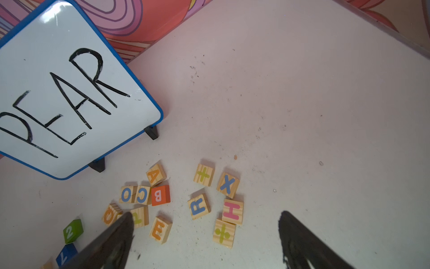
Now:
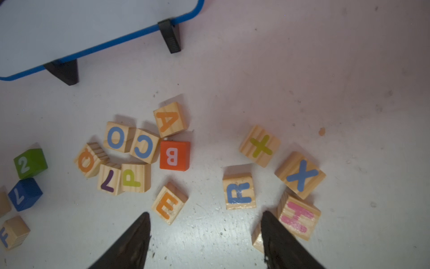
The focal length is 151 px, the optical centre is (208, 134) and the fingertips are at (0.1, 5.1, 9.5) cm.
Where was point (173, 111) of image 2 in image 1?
[156, 169]
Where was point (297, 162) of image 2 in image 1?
[223, 177]
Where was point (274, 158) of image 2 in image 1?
[214, 180]
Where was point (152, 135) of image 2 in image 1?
[146, 186]
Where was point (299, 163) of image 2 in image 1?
[224, 177]
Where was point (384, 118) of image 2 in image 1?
[262, 141]
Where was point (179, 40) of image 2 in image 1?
[156, 133]
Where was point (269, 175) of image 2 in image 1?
[215, 191]
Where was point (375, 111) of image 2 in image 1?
[256, 139]
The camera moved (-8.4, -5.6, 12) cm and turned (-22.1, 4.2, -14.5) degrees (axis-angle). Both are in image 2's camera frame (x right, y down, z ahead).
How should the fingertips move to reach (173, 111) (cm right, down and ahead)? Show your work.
In image 1: (156, 169)
Lens distortion: small
Without the rotation = (156, 169) rotated by (22.1, -4.2, 14.5) degrees = (143, 95)
Parallax in x = 143 - 173 = -30 px
Pixels from centre = 143 - 208 = -65 px
Depth = (focal length * move right - pixels from centre * move ahead) / parallax = (151 * (-8.4) - (-65) * 12) / (-30) = (-1268.4 - (-780)) / (-30) = -488.4 / (-30) = 16.3 cm
Right of the camera: about -3.9 cm
Down from the camera: about -2.3 cm
Offset = (right, down, depth) - fingertips = (-3.9, -2.3, 16.3) - (0.1, 5.1, 9.5) = (-4.0, -7.4, 6.8) cm
If I closed now, would that point be between the fingertips? no
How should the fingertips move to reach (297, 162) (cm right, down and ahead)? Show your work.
In image 1: (223, 177)
Lens distortion: small
Without the rotation = (223, 177) rotated by (22.1, -4.2, 14.5) degrees = (208, 119)
Parallax in x = 208 - 297 = -89 px
Pixels from centre = 208 - 208 = 0 px
Depth = (focal length * move right - pixels from centre * move ahead) / parallax = (151 * (-8.4) - 0 * 12) / (-89) = (-1268.4 - 0) / (-89) = -1268.4 / (-89) = 14.3 cm
Right of the camera: about 8.4 cm
Down from the camera: about 2.5 cm
Offset = (right, down, depth) - fingertips = (8.4, 2.5, 14.3) - (0.1, 5.1, 9.5) = (8.3, -2.6, 4.8) cm
If I closed now, would that point be between the fingertips? no
